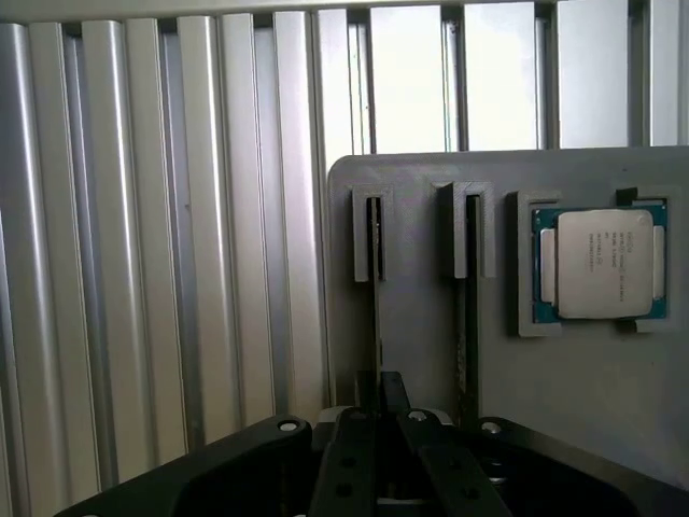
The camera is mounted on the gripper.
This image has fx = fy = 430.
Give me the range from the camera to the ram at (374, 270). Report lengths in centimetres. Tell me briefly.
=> Roughly 15.6 cm.
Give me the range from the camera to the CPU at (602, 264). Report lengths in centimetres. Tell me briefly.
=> Roughly 16.3 cm.
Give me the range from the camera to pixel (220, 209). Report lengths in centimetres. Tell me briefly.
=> Roughly 18.4 cm.
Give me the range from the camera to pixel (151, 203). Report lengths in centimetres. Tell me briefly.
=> Roughly 18.4 cm.
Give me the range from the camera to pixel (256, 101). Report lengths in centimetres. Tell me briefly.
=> Roughly 18.3 cm.
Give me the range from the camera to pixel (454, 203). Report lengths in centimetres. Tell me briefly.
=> Roughly 15.3 cm.
